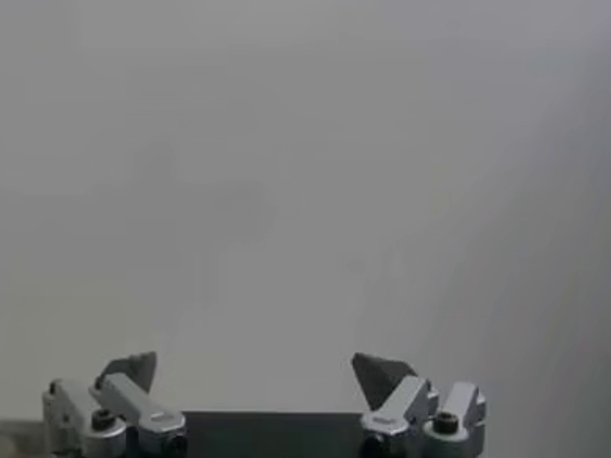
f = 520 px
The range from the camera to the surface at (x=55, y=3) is 705 millimeters.
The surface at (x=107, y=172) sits 679 millimeters from the camera.
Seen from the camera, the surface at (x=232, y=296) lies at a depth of 678 millimeters.
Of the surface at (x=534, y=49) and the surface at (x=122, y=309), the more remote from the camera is the surface at (x=534, y=49).
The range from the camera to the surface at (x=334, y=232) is 718 millimeters.
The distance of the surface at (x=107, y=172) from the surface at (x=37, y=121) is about 122 millimeters.
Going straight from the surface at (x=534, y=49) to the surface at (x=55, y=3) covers 681 millimeters.
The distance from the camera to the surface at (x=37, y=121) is 674 millimeters.
